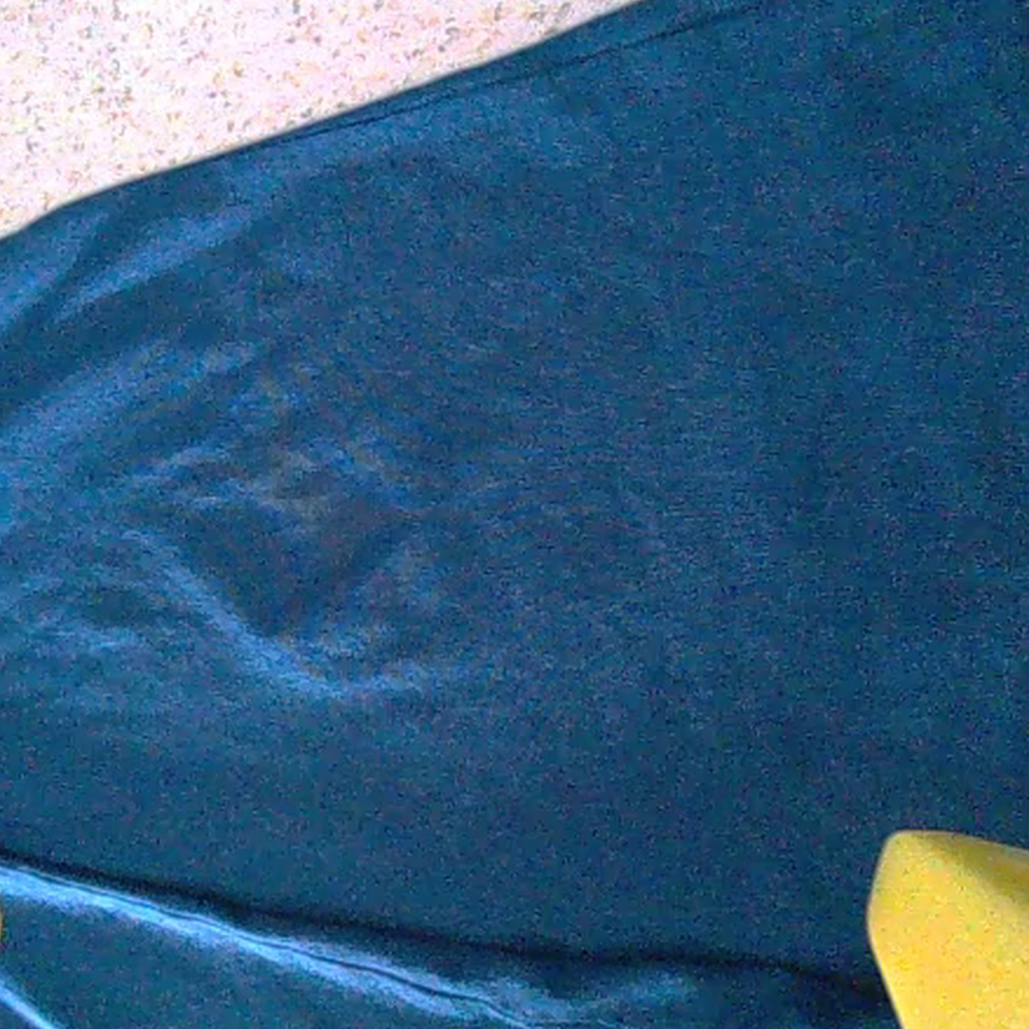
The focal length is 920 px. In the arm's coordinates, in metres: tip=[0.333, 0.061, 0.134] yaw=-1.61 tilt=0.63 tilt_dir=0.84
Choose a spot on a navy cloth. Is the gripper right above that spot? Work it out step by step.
Navy cloth: at (437, 554)
Spot straight below the gripper: (704, 662)
Gap right in the picture ≈ -0.065 m
Gap up in the picture ≈ 0.020 m
Picture right, in the arm's axes = (cos(yaw), sin(yaw)) = (cos(-1.61), sin(-1.61)) = (-0.039, -0.999)
Picture up, in the arm's axes = (-sin(yaw), cos(yaw)) = (0.999, -0.039)
Move = gap right · picture right + gap up · picture up = -0.065 · (-0.039, -0.999) + 0.020 · (0.999, -0.039) = (0.023, 0.064) m
Goal = tip + move = (0.333, 0.061) + (0.023, 0.064) = (0.356, 0.125) m
Length of the move = √(0.023² + 0.064²) = 0.068 m
Lined up (within 0.02 m)? 0.068 ≥ 0.02, so no
